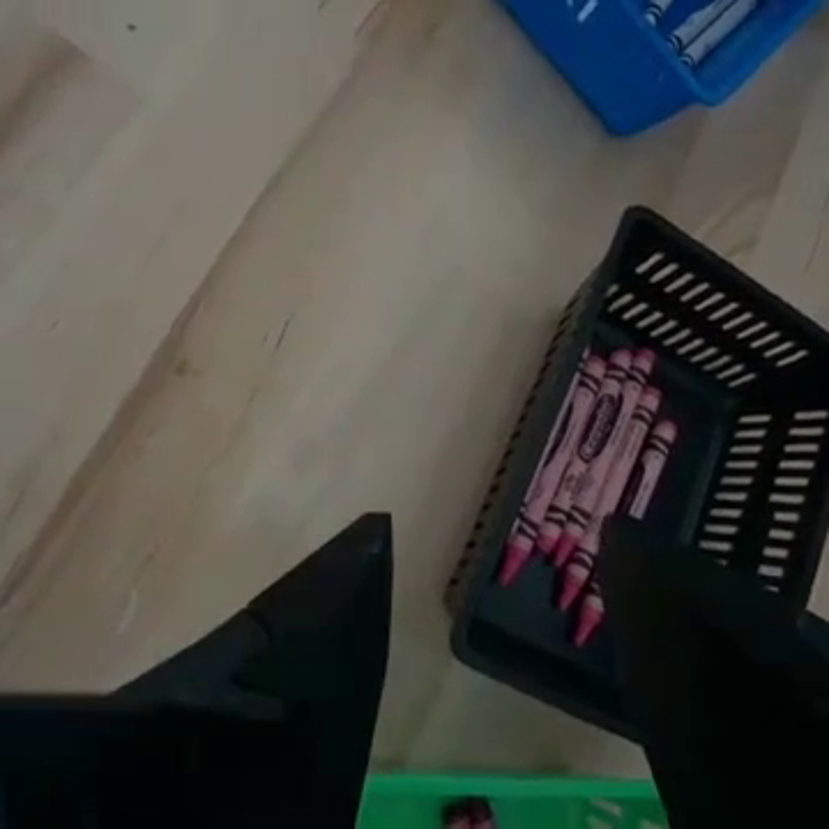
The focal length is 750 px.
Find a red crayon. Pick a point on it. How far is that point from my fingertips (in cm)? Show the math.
Where the fingertips would meet: at (502, 551), depth ≈ 11.0 cm
Red crayon: at (595, 436), depth ≈ 27.9 cm
Forward = object depth − fingertip depth = 27.9 − 11.0 = 16.9 cm
Right of the fingertips ≈ 5.0 cm
Down from the fingertips ≈ -1.3 cm
Straight-line distance = √(forward² + right² + down²) = √(16.9² + 5.0² + (-1.3)²) = 17.7 cm
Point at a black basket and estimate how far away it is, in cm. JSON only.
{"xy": [758, 376], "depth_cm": 29.1}
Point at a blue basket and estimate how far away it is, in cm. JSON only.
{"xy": [595, 35], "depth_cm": 27.1}
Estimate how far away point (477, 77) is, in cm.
29.4
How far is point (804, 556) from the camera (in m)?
0.25
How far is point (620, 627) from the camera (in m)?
0.10
